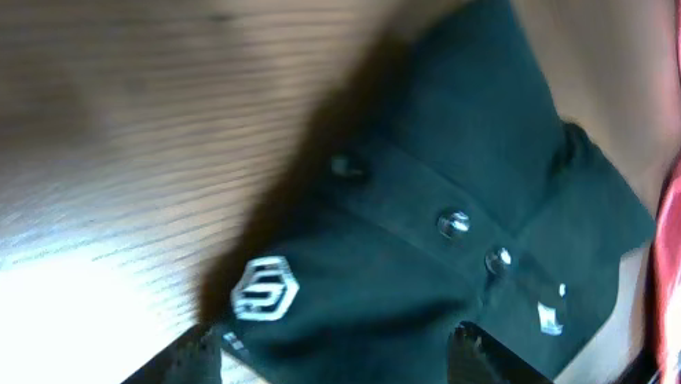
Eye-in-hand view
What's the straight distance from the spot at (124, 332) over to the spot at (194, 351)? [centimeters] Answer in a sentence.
In the real scene, the spot at (124, 332) and the spot at (194, 351) are separated by 8.2cm, point to point.
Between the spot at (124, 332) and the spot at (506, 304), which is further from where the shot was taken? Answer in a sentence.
Of the spot at (506, 304) and the spot at (124, 332), the one sitting further away is the spot at (506, 304).
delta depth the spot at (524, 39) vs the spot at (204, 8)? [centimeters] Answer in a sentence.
Taking the spot at (204, 8) as the reference, the spot at (524, 39) is farther away by 5.0cm.
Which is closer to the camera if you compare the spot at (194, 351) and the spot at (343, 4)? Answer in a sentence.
Comparing how far the spot at (194, 351) and the spot at (343, 4) are from the camera, the nearer is the spot at (194, 351).
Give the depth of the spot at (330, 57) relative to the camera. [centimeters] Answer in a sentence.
From where the picture was taken, the spot at (330, 57) is about 18.7cm away.
